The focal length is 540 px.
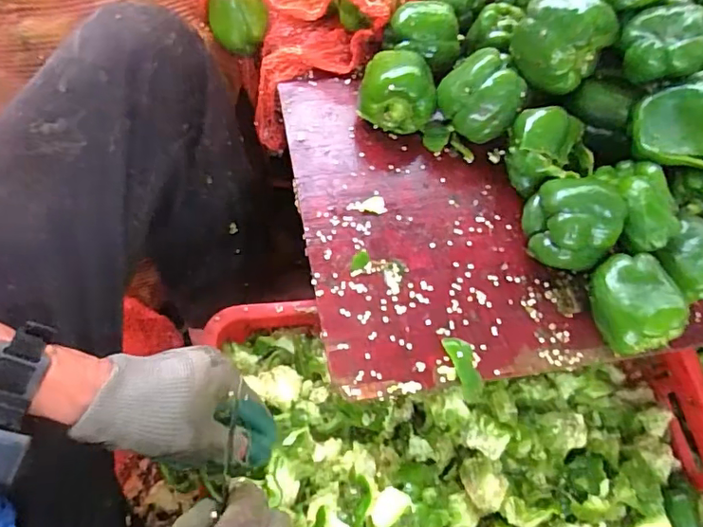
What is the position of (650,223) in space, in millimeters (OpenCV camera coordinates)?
(266, -36, 493)

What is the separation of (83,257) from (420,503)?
365 mm

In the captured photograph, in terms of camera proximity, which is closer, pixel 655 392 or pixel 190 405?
pixel 190 405

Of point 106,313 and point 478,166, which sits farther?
point 478,166

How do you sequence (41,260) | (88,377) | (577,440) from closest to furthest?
(88,377), (41,260), (577,440)

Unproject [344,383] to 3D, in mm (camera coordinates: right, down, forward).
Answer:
(-6, 104, 465)

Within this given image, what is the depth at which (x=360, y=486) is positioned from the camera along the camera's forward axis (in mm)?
479

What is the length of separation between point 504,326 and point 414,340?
0.286 feet

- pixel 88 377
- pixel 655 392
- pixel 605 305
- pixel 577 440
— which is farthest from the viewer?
pixel 655 392

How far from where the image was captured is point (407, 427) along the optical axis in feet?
1.845

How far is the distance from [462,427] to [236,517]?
0.275 meters

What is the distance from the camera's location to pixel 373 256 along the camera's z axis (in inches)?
20.63

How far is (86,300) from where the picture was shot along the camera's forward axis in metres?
0.448

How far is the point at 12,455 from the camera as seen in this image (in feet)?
1.119

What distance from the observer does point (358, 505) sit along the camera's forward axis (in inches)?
18.37

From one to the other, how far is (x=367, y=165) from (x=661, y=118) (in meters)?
0.280

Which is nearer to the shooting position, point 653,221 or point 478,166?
point 653,221

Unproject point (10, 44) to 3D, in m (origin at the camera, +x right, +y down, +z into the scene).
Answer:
(-0.366, -0.236, 0.562)

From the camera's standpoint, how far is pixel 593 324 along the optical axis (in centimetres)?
51.9

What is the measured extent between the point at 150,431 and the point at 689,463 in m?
0.576

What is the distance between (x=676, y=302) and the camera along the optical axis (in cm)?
46.6

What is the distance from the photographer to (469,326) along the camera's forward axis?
1.648 feet

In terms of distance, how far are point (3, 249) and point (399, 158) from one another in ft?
1.259
